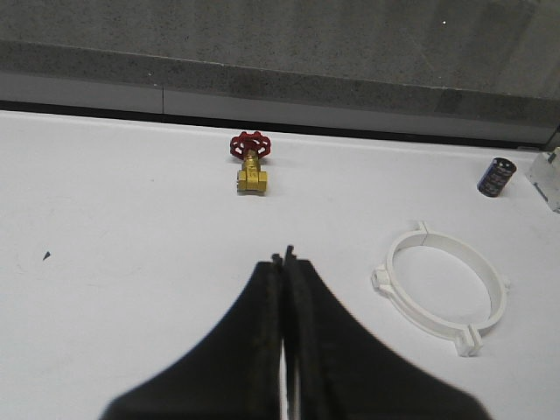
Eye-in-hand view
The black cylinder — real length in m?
I'd say 0.053 meters.
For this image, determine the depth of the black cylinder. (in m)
Roughly 0.555 meters from the viewpoint.
